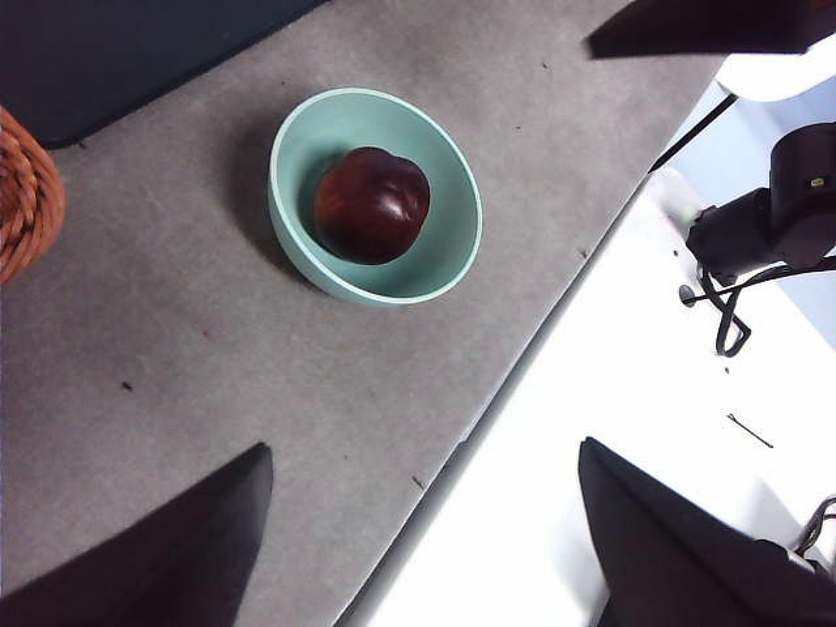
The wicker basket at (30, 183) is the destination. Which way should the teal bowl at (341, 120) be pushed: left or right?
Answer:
Left
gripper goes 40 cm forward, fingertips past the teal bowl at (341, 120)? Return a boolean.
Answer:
True
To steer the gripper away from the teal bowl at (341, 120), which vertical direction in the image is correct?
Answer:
Down
